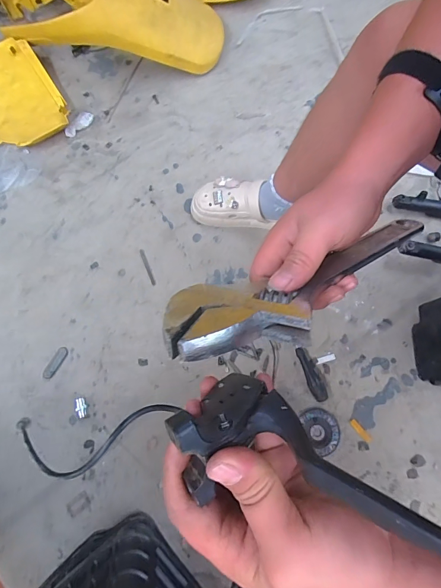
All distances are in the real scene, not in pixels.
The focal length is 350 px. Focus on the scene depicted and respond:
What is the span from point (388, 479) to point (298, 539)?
0.636m

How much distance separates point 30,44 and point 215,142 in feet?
1.906

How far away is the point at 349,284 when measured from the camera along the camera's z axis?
29.0 centimetres

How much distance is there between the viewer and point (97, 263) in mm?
825

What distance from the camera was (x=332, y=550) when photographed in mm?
175

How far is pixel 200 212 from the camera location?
0.806 metres

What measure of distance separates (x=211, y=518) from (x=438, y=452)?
695 millimetres

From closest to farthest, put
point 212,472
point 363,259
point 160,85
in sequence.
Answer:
point 212,472, point 363,259, point 160,85

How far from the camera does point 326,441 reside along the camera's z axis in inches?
28.09

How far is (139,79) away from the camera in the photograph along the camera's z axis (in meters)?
0.965

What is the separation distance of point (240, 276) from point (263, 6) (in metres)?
0.870

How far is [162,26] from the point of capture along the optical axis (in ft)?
2.742

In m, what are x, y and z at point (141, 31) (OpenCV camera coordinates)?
(-0.195, -0.653, 0.807)

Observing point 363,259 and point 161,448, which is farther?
point 161,448

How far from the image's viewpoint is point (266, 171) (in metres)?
0.872

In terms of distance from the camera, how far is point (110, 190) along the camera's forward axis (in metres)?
0.871

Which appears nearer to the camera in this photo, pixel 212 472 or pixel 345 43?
pixel 212 472

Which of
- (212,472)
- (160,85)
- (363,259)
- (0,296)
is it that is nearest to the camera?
(212,472)

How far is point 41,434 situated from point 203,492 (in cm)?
65.4

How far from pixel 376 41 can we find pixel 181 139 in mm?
631

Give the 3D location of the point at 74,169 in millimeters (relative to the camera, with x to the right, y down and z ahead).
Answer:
(-376, -327, 880)

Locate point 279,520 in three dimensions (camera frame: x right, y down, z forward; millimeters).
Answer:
(29, 109, 180)

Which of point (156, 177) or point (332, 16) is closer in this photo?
point (156, 177)
